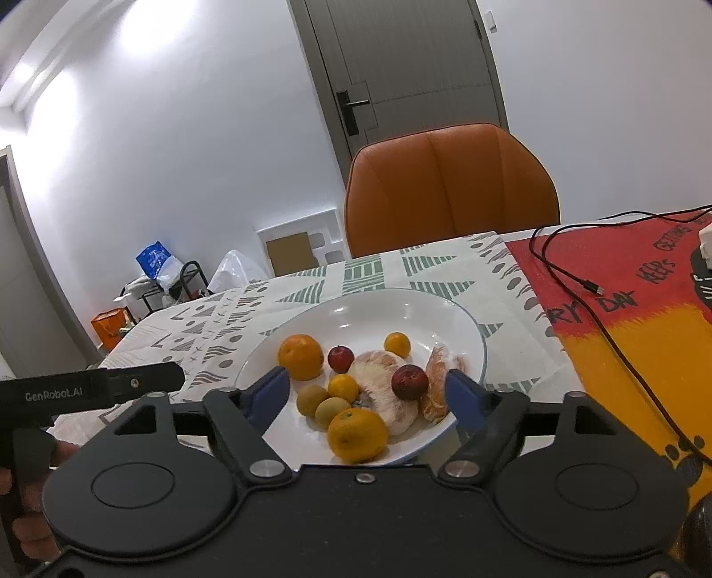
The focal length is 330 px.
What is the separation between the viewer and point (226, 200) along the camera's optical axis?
5.530 feet

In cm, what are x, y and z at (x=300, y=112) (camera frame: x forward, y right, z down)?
(145.5, -32.5, -90.0)

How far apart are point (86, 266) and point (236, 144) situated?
164.1cm

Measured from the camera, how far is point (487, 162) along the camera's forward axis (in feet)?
2.20

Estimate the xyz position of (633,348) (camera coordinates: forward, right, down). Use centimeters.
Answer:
(21.9, 23.4, 4.8)

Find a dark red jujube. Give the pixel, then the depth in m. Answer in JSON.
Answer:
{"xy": [410, 381], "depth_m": 0.219}

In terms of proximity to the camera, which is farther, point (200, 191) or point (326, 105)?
point (200, 191)

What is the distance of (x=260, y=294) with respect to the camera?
1.663ft

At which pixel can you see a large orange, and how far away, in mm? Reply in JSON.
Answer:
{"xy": [358, 434], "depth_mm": 195}

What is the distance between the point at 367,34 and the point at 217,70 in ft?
2.59

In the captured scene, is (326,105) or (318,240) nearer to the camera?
(326,105)

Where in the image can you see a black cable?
(574, 276)

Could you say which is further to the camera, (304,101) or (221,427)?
(304,101)

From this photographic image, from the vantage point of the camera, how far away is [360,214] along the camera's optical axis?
0.66 meters

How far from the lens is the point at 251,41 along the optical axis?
1.25 m

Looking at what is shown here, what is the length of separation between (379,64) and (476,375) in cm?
160.6

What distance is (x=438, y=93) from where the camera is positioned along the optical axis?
1.38 m

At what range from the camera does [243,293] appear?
532 millimetres

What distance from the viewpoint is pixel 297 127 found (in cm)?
149.2

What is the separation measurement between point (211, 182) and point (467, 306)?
1738 mm
